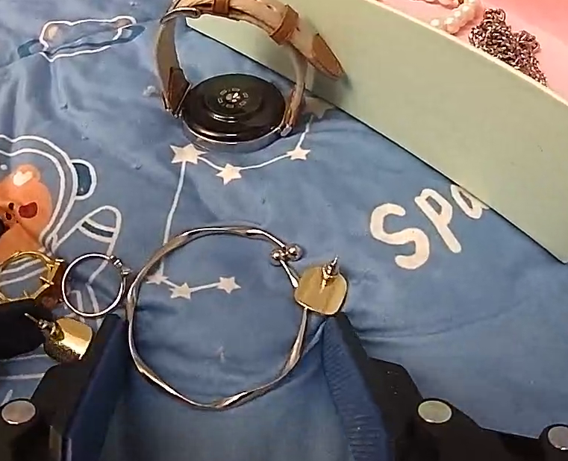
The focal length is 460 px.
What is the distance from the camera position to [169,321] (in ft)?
0.39

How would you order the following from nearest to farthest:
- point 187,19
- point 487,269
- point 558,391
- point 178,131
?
point 558,391 → point 487,269 → point 178,131 → point 187,19

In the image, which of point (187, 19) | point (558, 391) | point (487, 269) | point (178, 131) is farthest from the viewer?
point (187, 19)

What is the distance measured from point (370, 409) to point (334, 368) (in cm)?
2.3

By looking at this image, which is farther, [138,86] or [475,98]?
[138,86]

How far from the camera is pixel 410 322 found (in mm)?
120

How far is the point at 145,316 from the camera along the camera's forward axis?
11.8 centimetres

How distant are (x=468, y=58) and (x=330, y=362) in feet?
0.29

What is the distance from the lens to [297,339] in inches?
4.60

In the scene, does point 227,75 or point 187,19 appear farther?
point 187,19

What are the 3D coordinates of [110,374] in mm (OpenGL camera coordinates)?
(-39, -34, -97)

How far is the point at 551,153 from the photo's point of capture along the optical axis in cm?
11.3

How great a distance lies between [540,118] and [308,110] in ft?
0.29

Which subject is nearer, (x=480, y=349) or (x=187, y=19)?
(x=480, y=349)

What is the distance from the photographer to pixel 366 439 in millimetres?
85

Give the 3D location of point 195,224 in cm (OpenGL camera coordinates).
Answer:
(-2.7, 0.2, -13.7)

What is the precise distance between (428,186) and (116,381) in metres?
0.11

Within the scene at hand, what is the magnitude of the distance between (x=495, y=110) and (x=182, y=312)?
10.4 centimetres

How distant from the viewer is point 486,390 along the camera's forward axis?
0.356ft

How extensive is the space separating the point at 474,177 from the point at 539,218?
0.03 metres

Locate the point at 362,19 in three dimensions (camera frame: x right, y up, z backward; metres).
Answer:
(0.026, 0.066, -0.133)

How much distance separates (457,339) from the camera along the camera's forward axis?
0.384 feet

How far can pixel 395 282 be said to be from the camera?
0.415 ft
